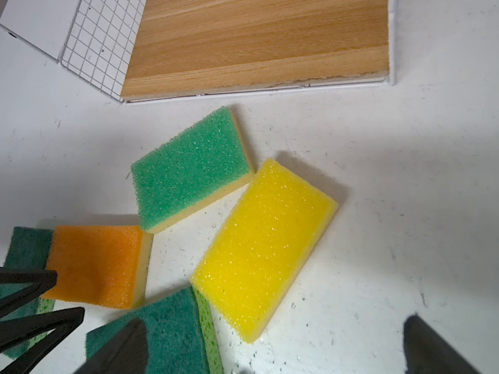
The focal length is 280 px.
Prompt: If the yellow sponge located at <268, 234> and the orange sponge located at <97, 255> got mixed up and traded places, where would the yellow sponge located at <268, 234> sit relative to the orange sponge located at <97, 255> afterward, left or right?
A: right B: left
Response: B

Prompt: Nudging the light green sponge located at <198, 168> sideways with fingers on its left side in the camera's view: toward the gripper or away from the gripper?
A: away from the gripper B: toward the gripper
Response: B

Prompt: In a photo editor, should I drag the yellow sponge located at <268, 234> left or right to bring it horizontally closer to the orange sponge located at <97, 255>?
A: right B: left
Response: B

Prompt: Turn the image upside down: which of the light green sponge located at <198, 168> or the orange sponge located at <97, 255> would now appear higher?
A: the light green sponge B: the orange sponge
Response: B

